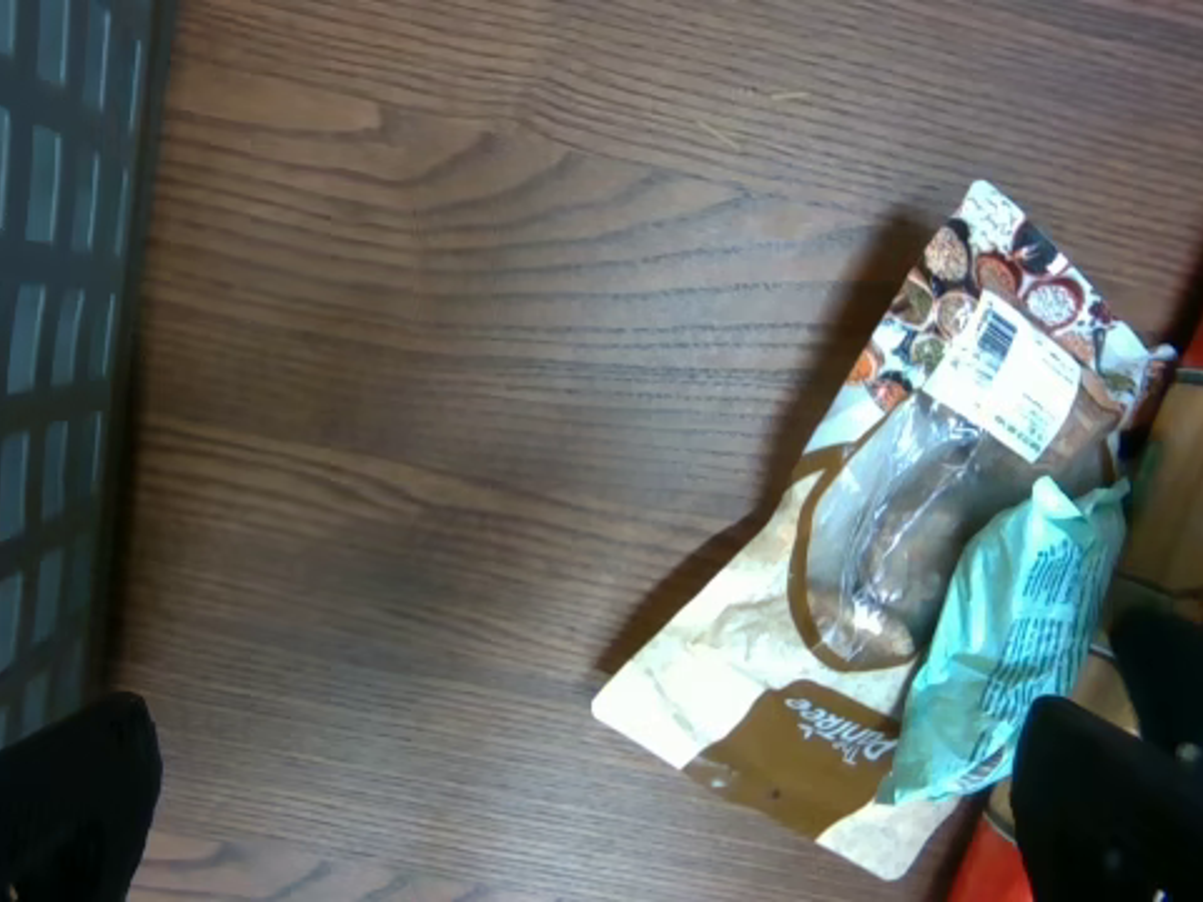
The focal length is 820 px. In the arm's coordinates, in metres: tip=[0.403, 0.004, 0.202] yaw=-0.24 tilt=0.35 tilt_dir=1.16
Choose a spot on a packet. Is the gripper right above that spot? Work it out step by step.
Packet: at (758, 692)
Going straight down, the gripper lands at: (539, 482)
Gap right in the picture ≈ 0.078 m
Gap up in the picture ≈ -0.072 m
Picture right, in the arm's axes = (cos(yaw), sin(yaw)) = (cos(-0.24), sin(-0.24)) = (0.971, -0.238)
Picture up, in the arm's axes = (-sin(yaw), cos(yaw)) = (0.238, 0.971)
Move = gap right × picture right + gap up × picture up = 0.078 × (0.971, -0.238) + (-0.072) × (0.238, 0.971) = (0.059, -0.088) m
Target = tip + move = (0.403, 0.004) + (0.059, -0.088) = (0.462, -0.084) m
Distance to move = √(0.059² + (-0.088)²) = 0.106 m
Lined up (within 0.02 m)? 0.106 ≥ 0.02, so no
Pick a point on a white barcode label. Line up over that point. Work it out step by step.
White barcode label: at (1003, 379)
Going straight down, the gripper lands at: (539, 482)
Gap right in the picture ≈ 0.162 m
Gap up in the picture ≈ 0.041 m
Picture right, in the arm's axes = (cos(yaw), sin(yaw)) = (cos(-0.24), sin(-0.24)) = (0.971, -0.238)
Picture up, in the arm's axes = (-sin(yaw), cos(yaw)) = (0.238, 0.971)
Move = gap right × picture right + gap up × picture up = 0.162 × (0.971, -0.238) + 0.041 × (0.238, 0.971) = (0.167, 0.001) m
Target = tip + move = (0.403, 0.004) + (0.167, 0.001) = (0.570, 0.005) m
Distance to move = √(0.167² + 0.001²) = 0.167 m
Lined up already (within 0.02 m)? 0.167 ≥ 0.02, so no
